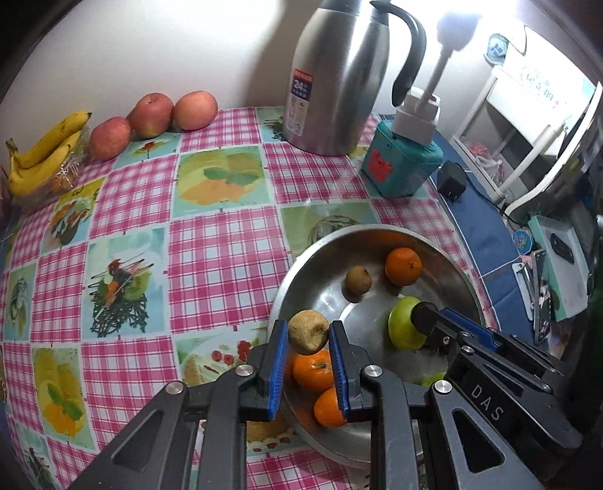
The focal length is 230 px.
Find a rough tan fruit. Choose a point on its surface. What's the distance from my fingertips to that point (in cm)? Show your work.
Where the fingertips would meet: at (305, 325), depth ≈ 13.1 cm
Rough tan fruit: at (308, 331), depth ≈ 12.1 cm
Forward = object depth - fingertip depth = 12.1 - 13.1 = -1.0 cm
Right of the fingertips ≈ 0.2 cm
Down from the fingertips ≈ 0.0 cm
Distance = sqrt(forward^2 + right^2 + down^2) = sqrt((-1.0)^2 + 0.2^2 + 0.0^2) = 1.0 cm
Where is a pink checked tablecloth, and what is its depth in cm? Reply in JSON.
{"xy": [222, 241], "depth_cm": 22.4}
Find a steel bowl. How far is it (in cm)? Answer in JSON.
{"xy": [446, 263], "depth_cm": 22.5}
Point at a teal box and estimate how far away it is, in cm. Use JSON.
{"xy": [400, 166], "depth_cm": 23.9}
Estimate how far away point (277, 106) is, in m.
0.361
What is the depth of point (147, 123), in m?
0.247
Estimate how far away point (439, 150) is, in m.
0.235
